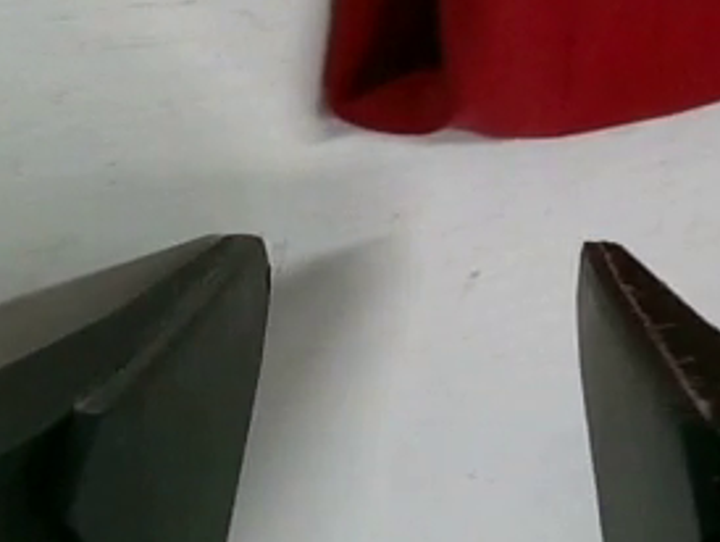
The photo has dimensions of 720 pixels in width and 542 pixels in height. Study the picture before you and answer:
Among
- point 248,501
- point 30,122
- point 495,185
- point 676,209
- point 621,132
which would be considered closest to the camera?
point 30,122

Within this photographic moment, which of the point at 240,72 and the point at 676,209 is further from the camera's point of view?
the point at 676,209

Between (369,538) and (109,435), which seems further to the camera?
(369,538)

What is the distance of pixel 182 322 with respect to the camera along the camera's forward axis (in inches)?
4.50

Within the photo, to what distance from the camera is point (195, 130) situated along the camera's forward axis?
13.9cm

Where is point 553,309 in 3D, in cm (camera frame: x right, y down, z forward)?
(4.2, 0.8, 22.6)

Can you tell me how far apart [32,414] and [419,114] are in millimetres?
82

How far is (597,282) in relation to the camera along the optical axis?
0.130 m

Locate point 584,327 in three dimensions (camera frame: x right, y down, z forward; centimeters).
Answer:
(3.1, 0.8, 14.4)

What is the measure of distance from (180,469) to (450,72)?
0.231 feet

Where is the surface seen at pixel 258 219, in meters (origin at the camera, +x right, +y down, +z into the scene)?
(-0.015, -0.008, 0.153)

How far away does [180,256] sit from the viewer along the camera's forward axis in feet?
0.476

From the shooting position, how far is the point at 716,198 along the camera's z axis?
0.890 ft

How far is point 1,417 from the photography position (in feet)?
0.289

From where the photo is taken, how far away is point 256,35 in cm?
14.1

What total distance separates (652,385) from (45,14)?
78mm

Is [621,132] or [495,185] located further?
[621,132]

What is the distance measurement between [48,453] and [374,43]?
0.294 feet

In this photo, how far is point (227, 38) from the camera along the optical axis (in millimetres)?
138

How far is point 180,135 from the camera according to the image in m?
0.138

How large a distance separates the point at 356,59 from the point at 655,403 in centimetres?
7.8

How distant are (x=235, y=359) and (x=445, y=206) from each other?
60 millimetres

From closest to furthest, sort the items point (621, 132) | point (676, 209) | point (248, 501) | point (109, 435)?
1. point (109, 435)
2. point (248, 501)
3. point (621, 132)
4. point (676, 209)
